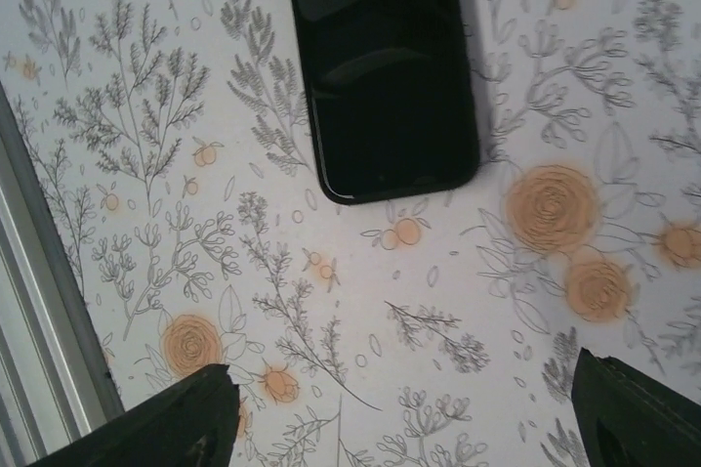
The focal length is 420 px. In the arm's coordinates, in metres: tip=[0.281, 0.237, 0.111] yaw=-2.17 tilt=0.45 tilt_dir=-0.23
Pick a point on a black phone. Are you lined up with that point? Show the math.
Black phone: pixel (384, 62)
Going straight down, the gripper lands at: (454, 303)
Offset right in the picture ≈ -0.029 m
Offset up in the picture ≈ 0.110 m
Picture right, in the arm's axes = (cos(yaw), sin(yaw)) = (cos(-2.17), sin(-2.17)) = (-0.564, -0.826)
Picture up, in the arm's axes = (-sin(yaw), cos(yaw)) = (0.826, -0.564)
Move = offset right · picture right + offset up · picture up = -0.029 · (-0.564, -0.826) + 0.110 · (0.826, -0.564) = (0.107, -0.038) m
Target = tip + move = (0.281, 0.237) + (0.107, -0.038) = (0.388, 0.199) m
Length of the move = √(0.107² + (-0.038)²) = 0.114 m
Lined up (within 0.02 m)? 0.114 ≥ 0.02, so no
